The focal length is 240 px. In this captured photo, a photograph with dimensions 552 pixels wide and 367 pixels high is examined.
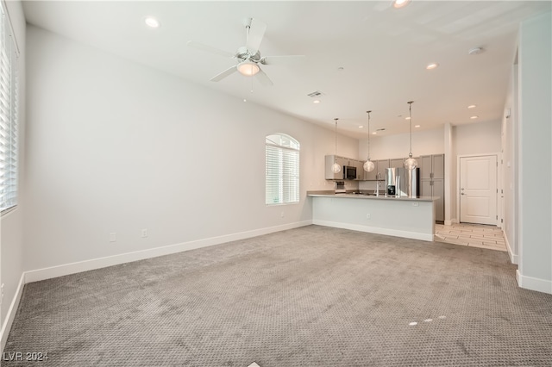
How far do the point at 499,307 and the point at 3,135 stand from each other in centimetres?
472

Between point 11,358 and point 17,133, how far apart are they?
2213 mm

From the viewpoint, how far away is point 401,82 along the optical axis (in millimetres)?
4301

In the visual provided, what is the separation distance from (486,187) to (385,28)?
22.1 ft

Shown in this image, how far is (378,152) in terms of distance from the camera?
9.12m

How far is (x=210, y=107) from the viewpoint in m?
4.67

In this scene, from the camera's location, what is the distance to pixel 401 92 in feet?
15.7

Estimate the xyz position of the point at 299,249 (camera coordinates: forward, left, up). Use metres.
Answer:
(4.41, -0.44, -1.23)

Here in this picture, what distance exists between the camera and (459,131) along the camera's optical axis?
746cm

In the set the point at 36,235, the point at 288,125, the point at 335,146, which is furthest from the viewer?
the point at 335,146

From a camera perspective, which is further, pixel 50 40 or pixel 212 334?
pixel 50 40

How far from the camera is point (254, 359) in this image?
5.29ft

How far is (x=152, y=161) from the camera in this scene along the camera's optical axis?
12.7 feet

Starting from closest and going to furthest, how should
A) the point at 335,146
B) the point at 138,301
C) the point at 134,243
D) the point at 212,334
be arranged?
1. the point at 212,334
2. the point at 138,301
3. the point at 134,243
4. the point at 335,146

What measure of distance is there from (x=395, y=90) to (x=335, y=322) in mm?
4406

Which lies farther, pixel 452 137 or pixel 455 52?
pixel 452 137

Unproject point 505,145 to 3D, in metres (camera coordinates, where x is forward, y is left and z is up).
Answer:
(4.64, -4.49, 0.75)

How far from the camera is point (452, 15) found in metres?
2.64

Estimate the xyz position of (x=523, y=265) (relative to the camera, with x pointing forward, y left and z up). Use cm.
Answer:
(272, -284, -94)

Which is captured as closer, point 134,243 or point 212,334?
point 212,334

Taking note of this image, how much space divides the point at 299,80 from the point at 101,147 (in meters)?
3.34

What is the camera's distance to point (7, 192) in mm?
2217

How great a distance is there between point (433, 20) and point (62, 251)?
536 centimetres
